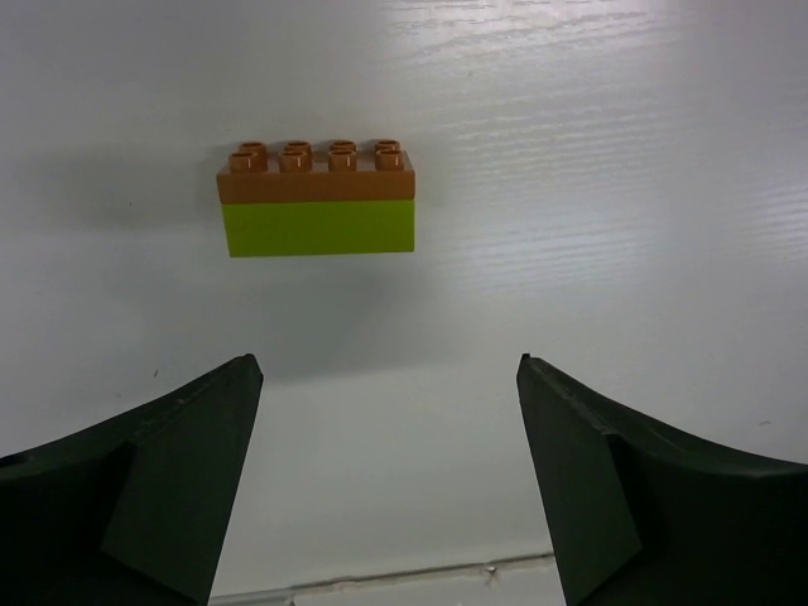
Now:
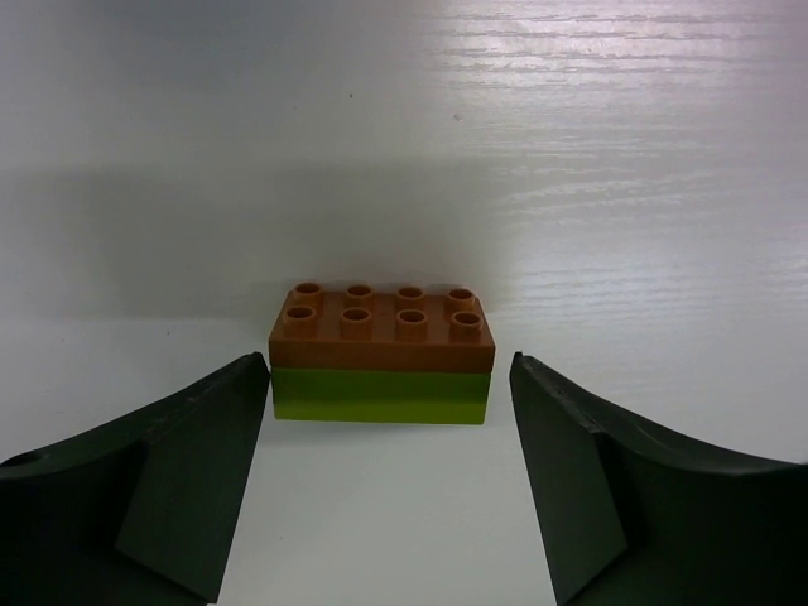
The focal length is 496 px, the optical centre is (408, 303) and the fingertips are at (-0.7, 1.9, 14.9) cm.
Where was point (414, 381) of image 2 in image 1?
[349, 209]
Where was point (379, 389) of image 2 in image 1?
[319, 219]
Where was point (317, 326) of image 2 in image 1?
[259, 166]
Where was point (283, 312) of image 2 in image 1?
[228, 165]
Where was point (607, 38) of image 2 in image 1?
out of view
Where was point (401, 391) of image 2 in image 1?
[338, 220]
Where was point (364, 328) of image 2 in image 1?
[301, 162]
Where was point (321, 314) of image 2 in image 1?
[262, 162]
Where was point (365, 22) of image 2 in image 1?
out of view
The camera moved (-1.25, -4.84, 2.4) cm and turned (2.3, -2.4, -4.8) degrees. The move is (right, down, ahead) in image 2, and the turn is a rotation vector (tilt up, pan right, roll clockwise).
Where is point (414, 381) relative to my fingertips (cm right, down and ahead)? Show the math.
Match in image 1: (349, 209)
Lens distortion: small
Without the rotation = (349, 209) rotated by (-2.3, 2.4, 4.8) degrees = (377, 226)
Shift in y = 226 - 381 = -155 px
Pixels from centre = 226 - 303 = -77 px
Depth = (focal length · move down - pixels from centre · move ahead) / shift = (496 · (-4.84) - (-77) · 2.4) / (-155) = (-2400.64 - (-184.8)) / (-155) = -2215.84 / (-155) = 14.3 cm
Right of the camera = (x - centre x) · depth / focal length = (414 - 408) · 14.3 / 496 = 0.2 cm
Down from the camera = (y - centre y) · depth / focal length = (381 - 303) · 14.3 / 496 = 2.2 cm
From the fingertips = (right, down, depth) - fingertips = (0.2, 2.2, 14.3) - (-0.7, 1.9, 14.9) = (0.9, 0.3, -0.6) cm
Would closing now pinch that exact spot? yes
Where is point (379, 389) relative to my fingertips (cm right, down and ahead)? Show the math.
Match in image 1: (319, 219)
Lens distortion: small
Without the rotation = (319, 219) rotated by (-2.3, 2.4, 4.8) degrees = (347, 234)
Shift in y = 234 - 389 = -155 px
Pixels from centre = 234 - 303 = -69 px
Depth = (focal length · move down - pixels from centre · move ahead) / shift = (496 · (-4.84) - (-69) · 2.4) / (-155) = (-2400.64 - (-165.6)) / (-155) = -2235.04 / (-155) = 14.4 cm
Right of the camera = (x - centre x) · depth / focal length = (379 - 408) · 14.4 / 496 = -0.8 cm
Down from the camera = (y - centre y) · depth / focal length = (389 - 303) · 14.4 / 496 = 2.5 cm
From the fingertips = (right, down, depth) - fingertips = (-0.8, 2.5, 14.4) - (-0.7, 1.9, 14.9) = (-0.1, 0.6, -0.5) cm
Would closing now pinch that exact spot? yes
